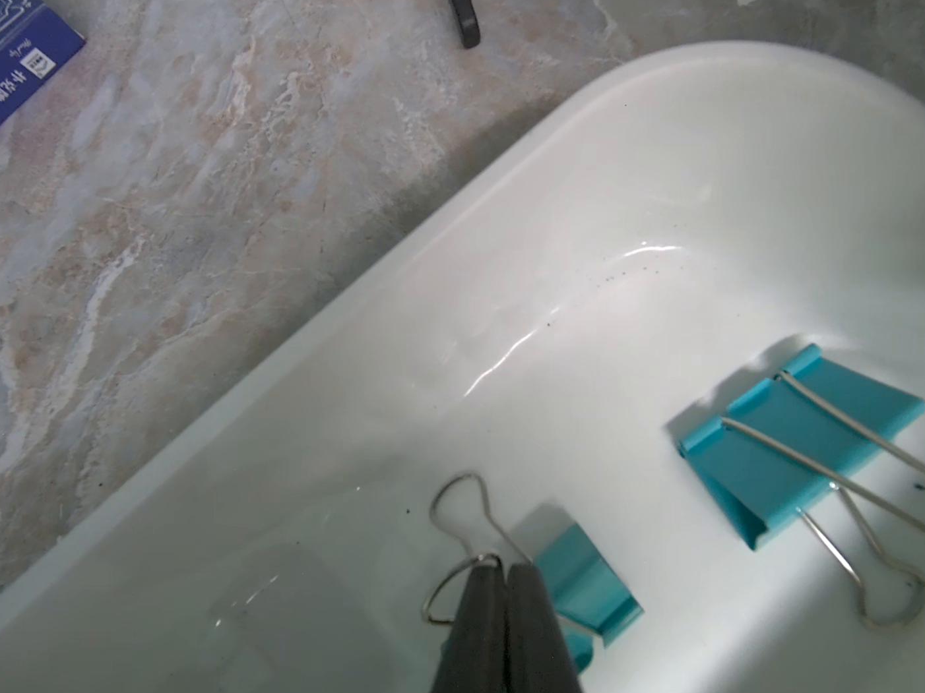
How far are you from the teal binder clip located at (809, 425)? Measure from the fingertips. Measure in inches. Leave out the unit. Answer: 3.6
